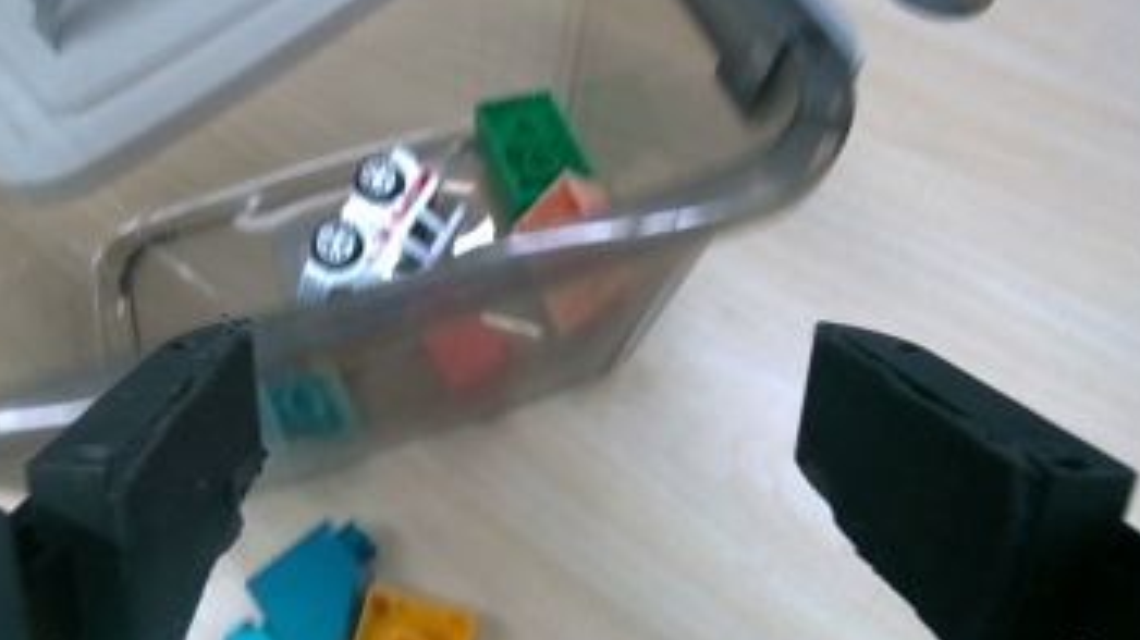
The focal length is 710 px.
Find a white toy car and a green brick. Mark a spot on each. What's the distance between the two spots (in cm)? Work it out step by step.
White toy car: pixel (387, 236), depth ≈ 23.6 cm
Green brick: pixel (527, 142), depth ≈ 27.1 cm
Difference across the image ≈ 6.4 cm
Depth difference = 27.1 − 23.6 = 3.5 cm
Distance = √(difference across the image² + depth difference²) = √(6.4² + 3.5²) = 7.3 cm
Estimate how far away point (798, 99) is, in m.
0.144
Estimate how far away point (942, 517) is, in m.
0.072
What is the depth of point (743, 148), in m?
0.174
